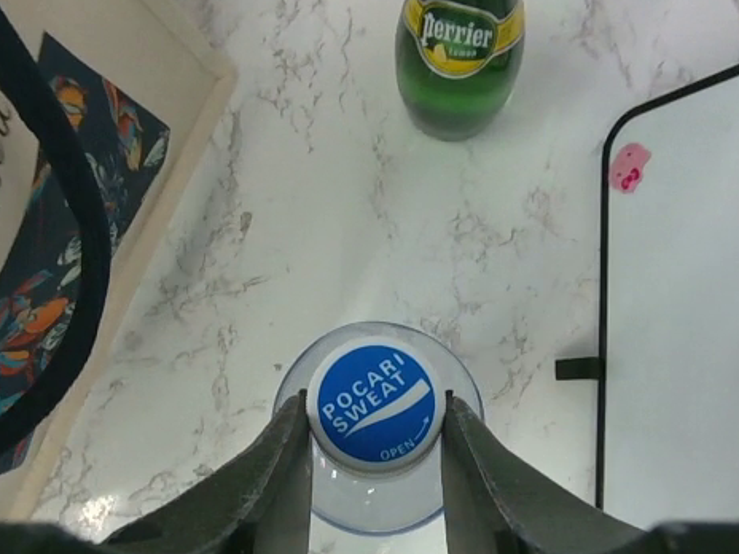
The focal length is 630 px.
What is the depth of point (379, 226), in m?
0.398
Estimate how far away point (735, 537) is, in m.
0.034
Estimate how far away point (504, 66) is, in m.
0.304
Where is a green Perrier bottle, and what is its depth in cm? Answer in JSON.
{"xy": [462, 18], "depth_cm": 26.5}
